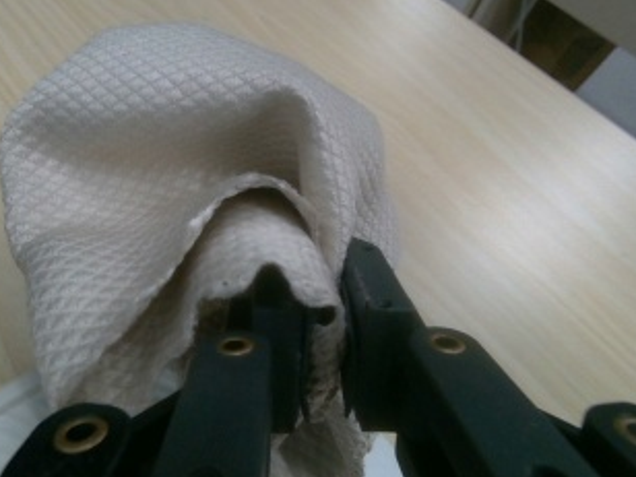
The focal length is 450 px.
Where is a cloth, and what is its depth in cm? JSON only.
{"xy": [191, 157], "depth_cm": 9.1}
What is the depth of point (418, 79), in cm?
28.4
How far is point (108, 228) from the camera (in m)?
0.09
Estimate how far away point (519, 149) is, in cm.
26.5
